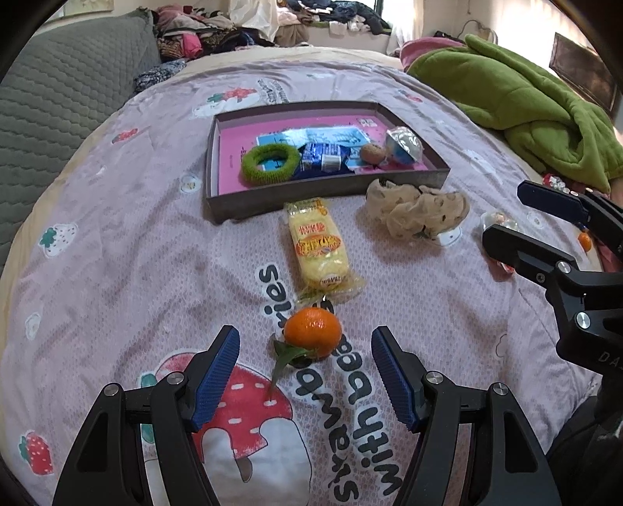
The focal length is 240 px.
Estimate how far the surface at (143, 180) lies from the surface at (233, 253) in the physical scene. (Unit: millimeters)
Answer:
206 millimeters
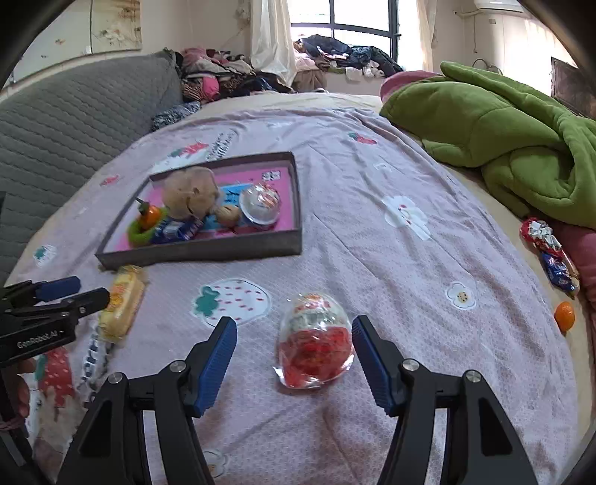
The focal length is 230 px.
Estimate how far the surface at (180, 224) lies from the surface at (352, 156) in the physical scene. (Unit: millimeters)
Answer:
350 millimeters
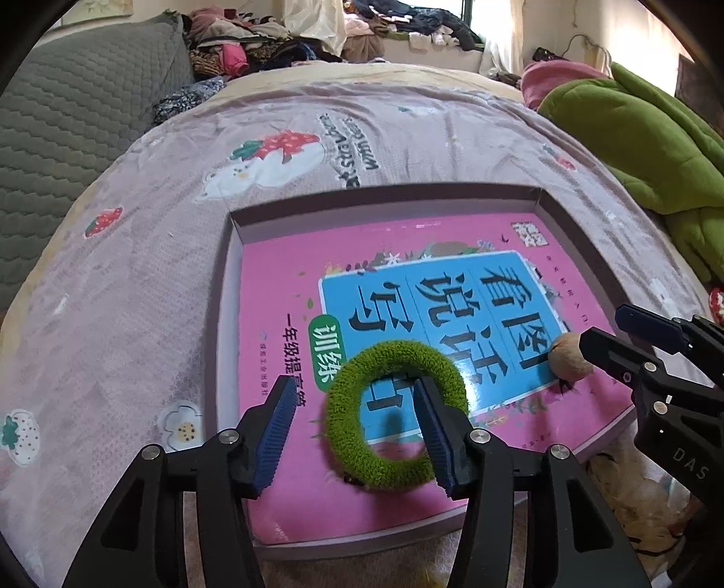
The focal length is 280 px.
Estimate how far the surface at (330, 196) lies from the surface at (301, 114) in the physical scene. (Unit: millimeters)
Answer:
312 millimeters
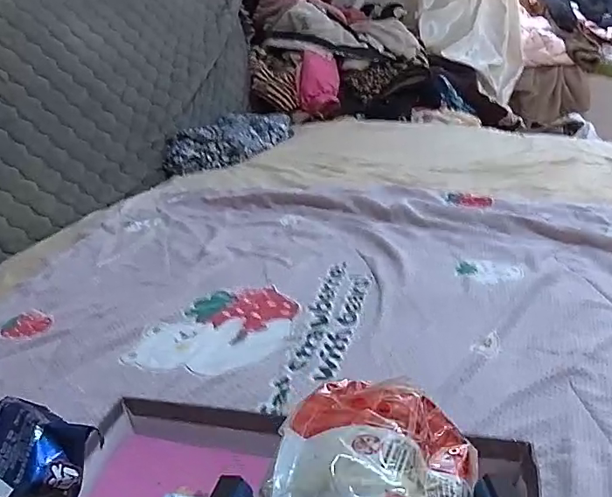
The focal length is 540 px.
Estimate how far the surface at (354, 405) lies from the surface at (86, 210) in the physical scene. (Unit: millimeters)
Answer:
1053 millimeters
